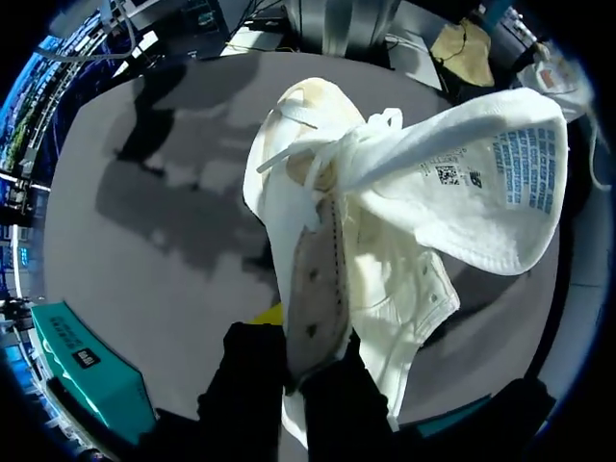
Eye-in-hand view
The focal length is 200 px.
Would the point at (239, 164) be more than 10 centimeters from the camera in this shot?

yes

